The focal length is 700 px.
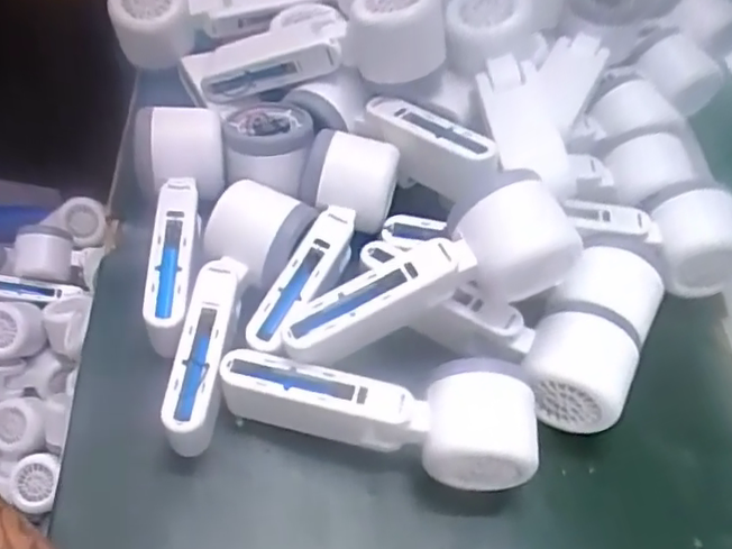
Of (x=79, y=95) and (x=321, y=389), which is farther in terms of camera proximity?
(x=79, y=95)

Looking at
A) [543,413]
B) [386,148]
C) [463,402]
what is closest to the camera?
[463,402]

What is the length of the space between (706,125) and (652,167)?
56.9cm

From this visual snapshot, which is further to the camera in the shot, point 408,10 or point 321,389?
point 408,10

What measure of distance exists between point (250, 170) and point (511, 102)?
0.550 ft

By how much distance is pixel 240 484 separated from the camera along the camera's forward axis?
35.9cm

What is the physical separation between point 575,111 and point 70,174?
0.521 meters

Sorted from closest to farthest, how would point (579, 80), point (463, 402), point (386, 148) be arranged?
point (463, 402), point (386, 148), point (579, 80)

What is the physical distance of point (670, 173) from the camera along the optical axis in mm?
490

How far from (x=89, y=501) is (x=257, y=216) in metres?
0.190

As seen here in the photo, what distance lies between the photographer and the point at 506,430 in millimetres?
345

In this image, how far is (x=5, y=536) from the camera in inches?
10.72

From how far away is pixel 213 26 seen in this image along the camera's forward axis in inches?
19.93

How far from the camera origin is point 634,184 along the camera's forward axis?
492mm

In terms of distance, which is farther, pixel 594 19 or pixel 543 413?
pixel 594 19

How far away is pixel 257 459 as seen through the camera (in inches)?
14.50

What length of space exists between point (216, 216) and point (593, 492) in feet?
0.879

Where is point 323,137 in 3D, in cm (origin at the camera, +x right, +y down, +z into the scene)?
(-2.7, -8.3, 43.4)

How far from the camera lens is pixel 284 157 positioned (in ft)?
1.397

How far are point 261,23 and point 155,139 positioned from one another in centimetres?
13.2

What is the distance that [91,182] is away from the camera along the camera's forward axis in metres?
0.739

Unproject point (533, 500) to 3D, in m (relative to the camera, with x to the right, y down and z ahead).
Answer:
(0.091, 0.124, 0.379)

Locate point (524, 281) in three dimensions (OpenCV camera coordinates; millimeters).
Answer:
(85, 4, 384)
